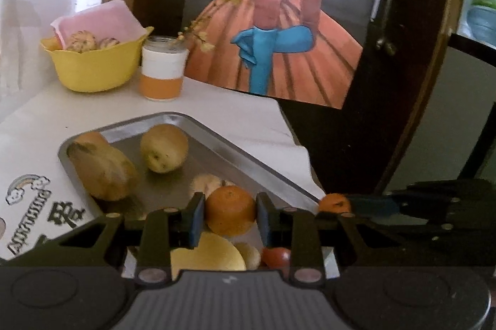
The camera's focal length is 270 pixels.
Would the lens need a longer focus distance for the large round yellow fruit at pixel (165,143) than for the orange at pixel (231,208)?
yes
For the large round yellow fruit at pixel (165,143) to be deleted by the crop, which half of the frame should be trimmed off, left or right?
left
